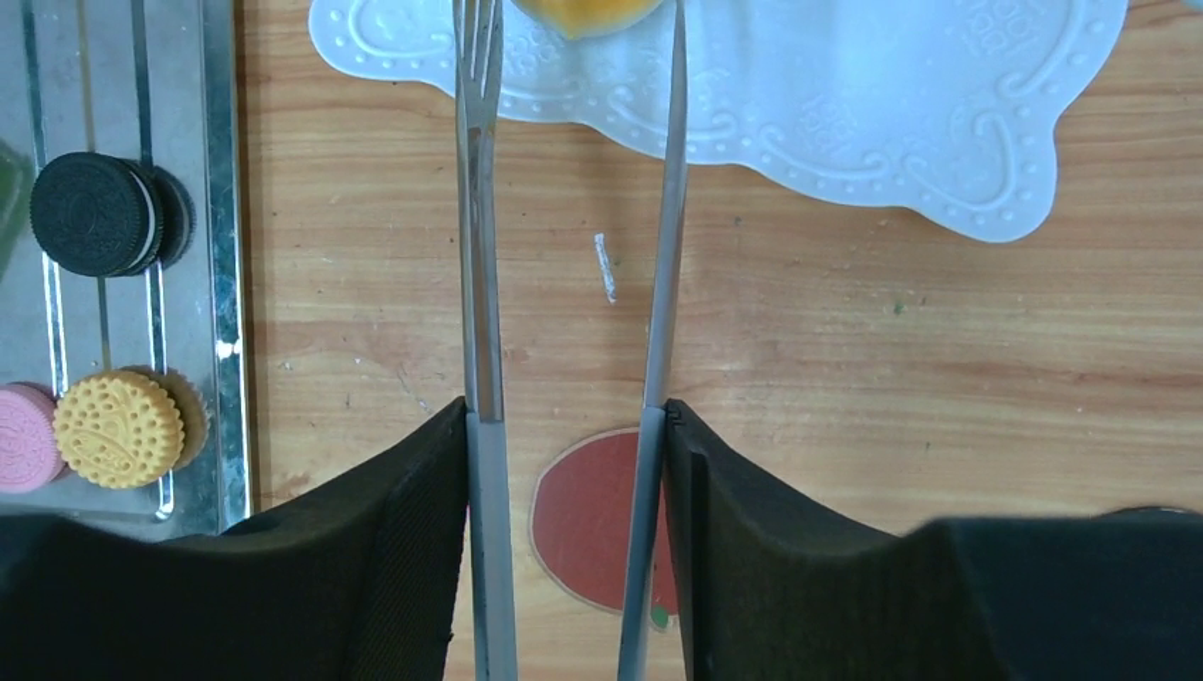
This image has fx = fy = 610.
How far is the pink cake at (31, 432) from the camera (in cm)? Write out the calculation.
Actual size ≈ 4.3 cm
Edges: (31, 386), (31, 490)
Apparent size = 490 - 386 = 104 px
Distance from the camera = focal length · actual size / apparent size = 610 · 4.3 / 104 = 25.2 cm
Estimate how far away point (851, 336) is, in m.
0.225
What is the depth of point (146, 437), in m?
0.238
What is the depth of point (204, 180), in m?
0.232
